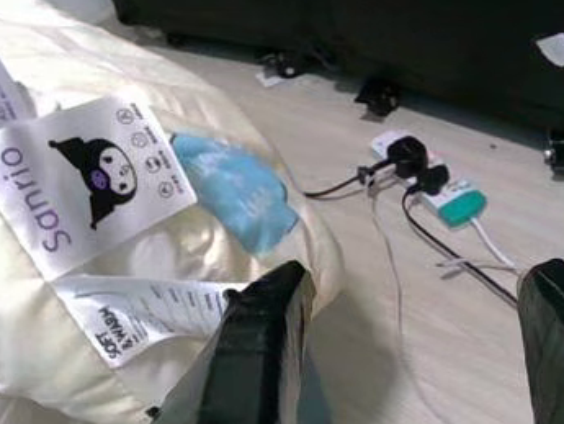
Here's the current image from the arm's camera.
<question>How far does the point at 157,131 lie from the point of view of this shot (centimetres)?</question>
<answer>30 cm</answer>
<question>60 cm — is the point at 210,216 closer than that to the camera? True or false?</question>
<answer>True</answer>
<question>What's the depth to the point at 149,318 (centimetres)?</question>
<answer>28 cm</answer>
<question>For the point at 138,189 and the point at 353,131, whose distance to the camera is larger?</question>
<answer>The point at 353,131</answer>
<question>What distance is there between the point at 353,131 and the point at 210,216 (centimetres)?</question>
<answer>69 cm</answer>
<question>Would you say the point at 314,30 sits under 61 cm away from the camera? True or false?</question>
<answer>False</answer>
